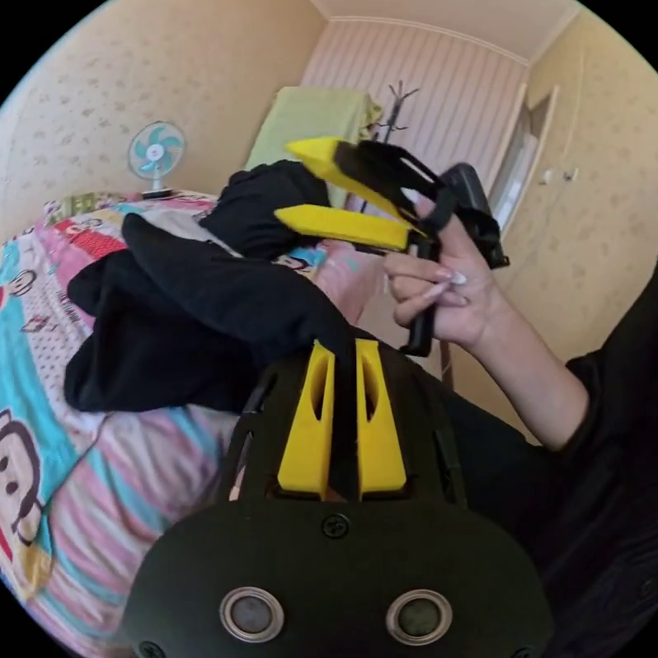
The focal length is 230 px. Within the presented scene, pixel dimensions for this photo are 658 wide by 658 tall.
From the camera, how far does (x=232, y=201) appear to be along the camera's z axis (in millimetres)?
636

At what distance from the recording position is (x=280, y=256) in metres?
0.607

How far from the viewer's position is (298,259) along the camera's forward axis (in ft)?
1.954

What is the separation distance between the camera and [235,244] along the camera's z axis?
1.935 feet

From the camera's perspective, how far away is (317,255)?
0.628m

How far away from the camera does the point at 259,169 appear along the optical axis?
652mm
